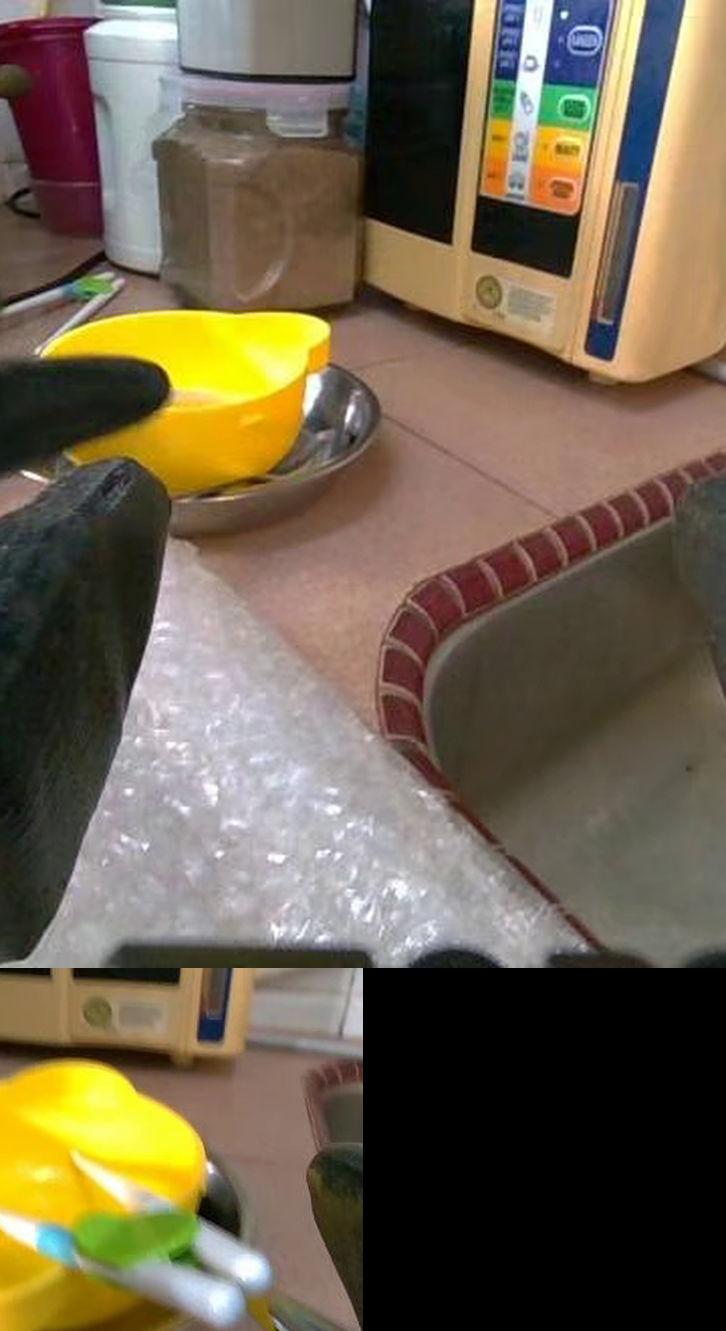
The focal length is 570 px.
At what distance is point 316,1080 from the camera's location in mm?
438

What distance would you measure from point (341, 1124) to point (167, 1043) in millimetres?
155

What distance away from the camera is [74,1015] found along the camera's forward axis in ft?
1.247

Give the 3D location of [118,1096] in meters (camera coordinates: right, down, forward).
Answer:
(-0.028, -0.022, 0.237)

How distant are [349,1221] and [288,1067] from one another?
0.367m

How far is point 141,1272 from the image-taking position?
116 mm

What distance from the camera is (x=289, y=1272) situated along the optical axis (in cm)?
23.2

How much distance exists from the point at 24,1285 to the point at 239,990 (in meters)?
0.291

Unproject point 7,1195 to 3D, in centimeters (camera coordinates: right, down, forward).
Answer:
(-7.1, 1.9, 22.3)

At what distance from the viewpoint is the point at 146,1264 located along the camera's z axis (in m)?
0.117

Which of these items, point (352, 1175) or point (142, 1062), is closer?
point (352, 1175)

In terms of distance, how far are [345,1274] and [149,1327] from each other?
7.1cm

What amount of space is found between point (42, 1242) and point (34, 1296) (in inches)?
0.54

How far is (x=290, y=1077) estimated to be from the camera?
1.421 feet

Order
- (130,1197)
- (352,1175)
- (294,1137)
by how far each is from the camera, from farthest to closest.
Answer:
(294,1137), (130,1197), (352,1175)

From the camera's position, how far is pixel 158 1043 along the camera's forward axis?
1.276ft

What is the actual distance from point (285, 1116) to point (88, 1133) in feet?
0.548

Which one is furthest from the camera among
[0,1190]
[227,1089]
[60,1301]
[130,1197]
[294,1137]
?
[227,1089]

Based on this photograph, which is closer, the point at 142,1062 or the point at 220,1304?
the point at 220,1304

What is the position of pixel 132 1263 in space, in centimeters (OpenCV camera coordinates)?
(-1.1, 2.4, 11.9)

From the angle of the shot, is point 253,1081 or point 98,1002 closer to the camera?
point 98,1002

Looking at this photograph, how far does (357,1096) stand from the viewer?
457mm

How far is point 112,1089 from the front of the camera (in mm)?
239
